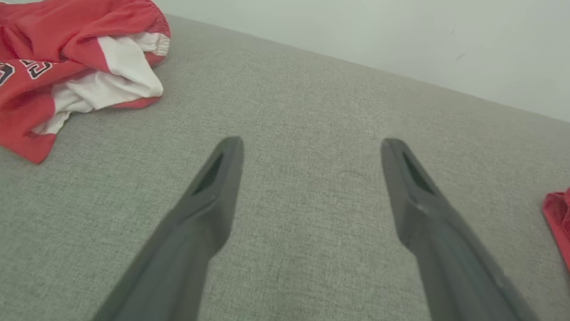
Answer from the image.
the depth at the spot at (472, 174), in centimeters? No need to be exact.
That's 28 cm.

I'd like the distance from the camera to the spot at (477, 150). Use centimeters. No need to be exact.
31 cm or so.

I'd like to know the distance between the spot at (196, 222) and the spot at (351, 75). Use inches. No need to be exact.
Close to 14 in.

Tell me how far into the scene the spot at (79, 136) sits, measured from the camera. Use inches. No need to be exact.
Approximately 10 in.

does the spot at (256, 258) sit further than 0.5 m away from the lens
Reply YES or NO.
NO.

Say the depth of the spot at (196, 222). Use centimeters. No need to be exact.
Maybe 8 cm.

